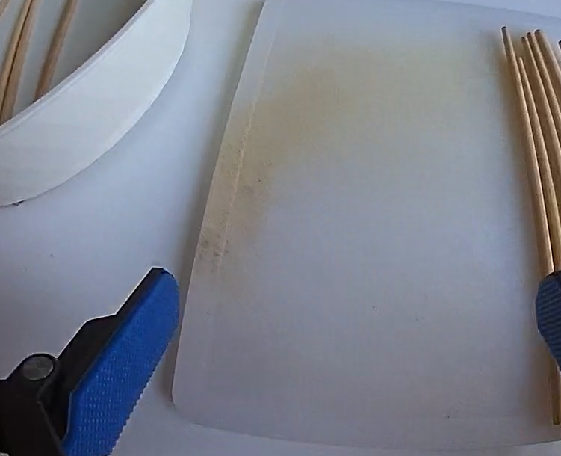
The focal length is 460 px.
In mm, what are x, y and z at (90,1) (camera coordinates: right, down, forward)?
(-151, -160, 294)

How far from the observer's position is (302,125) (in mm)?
247

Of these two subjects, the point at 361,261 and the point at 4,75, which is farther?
the point at 4,75

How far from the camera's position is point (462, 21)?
266 mm

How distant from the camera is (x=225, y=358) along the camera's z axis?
20.6cm

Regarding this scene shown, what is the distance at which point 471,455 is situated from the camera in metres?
0.175

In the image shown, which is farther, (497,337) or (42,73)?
(42,73)

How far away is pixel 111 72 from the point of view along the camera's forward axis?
209 mm

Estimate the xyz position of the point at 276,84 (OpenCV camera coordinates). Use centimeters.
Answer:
(-0.4, -8.3, 26.1)

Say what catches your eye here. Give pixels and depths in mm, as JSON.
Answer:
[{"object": "white cutting board", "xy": [358, 214], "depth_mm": 223}, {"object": "white bowl", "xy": [134, 64], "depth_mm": 222}]

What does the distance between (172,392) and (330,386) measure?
0.073 meters

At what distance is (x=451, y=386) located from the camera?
0.187m

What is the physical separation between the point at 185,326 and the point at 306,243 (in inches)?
2.80

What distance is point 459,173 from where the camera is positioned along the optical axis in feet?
0.737

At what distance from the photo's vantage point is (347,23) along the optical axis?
0.275 m

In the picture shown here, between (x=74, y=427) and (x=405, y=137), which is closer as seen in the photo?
(x=74, y=427)

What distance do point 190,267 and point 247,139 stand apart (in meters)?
0.075

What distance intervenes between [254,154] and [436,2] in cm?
16.9
